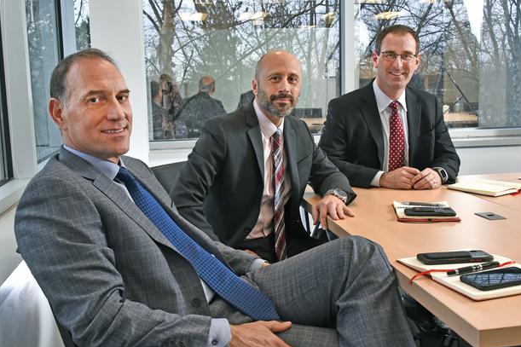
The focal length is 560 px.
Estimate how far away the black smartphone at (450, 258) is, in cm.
149.3
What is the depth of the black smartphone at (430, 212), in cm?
206.4
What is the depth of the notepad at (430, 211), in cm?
202.7
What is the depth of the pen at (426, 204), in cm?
220.8
